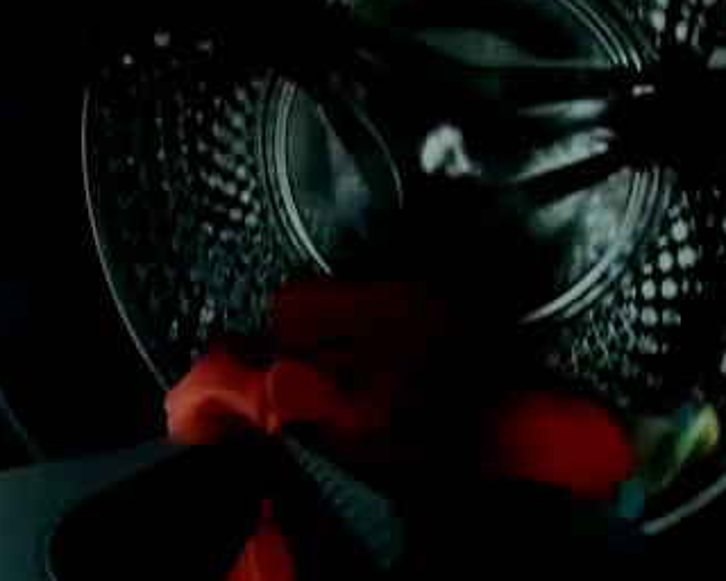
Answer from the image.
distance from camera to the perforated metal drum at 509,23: 33.7 centimetres
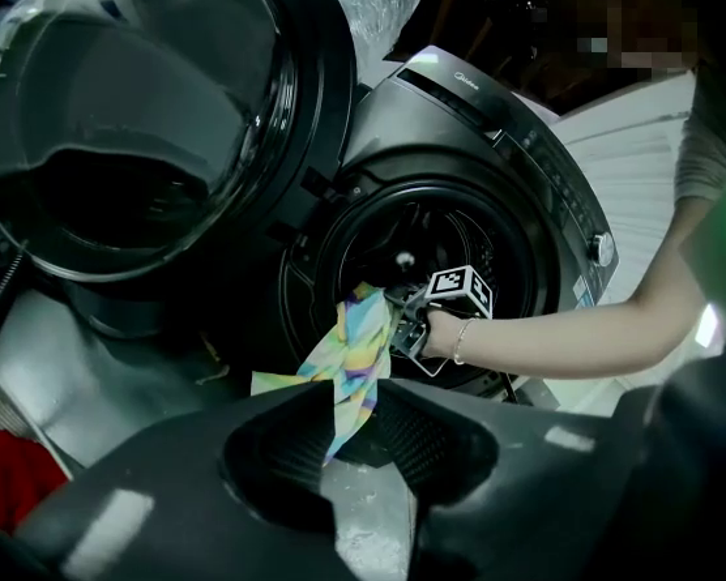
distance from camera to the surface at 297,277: 33.4 centimetres
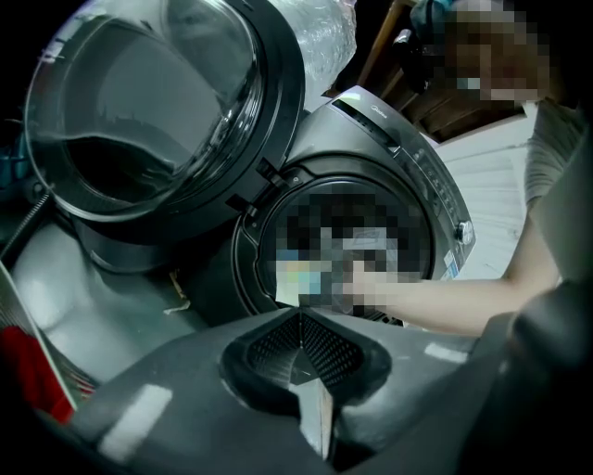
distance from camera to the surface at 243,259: 32.7 centimetres
